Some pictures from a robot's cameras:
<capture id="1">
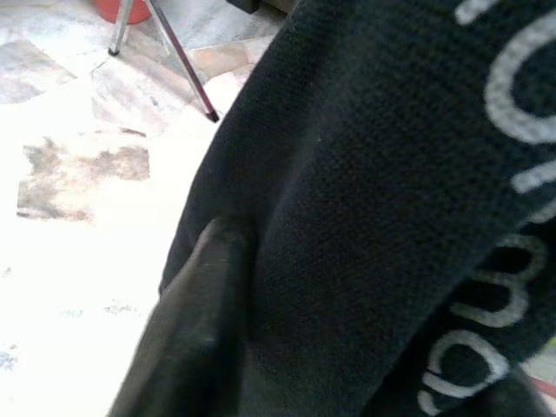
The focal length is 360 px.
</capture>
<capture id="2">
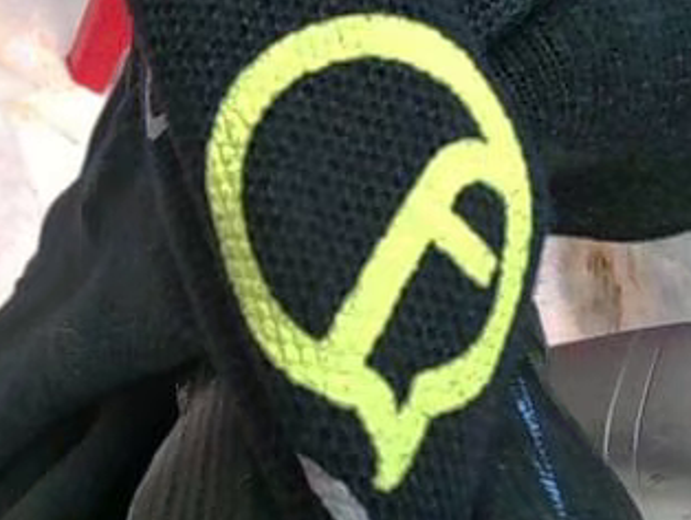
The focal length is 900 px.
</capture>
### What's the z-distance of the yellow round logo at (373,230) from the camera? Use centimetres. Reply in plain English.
I'd estimate 5.7 cm.

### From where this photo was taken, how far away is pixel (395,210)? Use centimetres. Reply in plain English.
Maybe 5.8 cm.

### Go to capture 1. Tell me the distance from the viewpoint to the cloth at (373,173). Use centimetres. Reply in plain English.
Approximately 5.5 cm.

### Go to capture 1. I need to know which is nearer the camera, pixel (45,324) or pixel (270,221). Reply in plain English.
It's pixel (270,221).

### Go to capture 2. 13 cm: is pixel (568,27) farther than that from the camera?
No.

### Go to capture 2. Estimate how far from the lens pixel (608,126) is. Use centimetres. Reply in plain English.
It's 8.1 cm away.

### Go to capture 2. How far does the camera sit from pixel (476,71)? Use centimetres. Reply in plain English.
Somewhere near 6.2 cm.

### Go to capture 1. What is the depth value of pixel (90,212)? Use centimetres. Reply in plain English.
Looks like 83.9 cm.

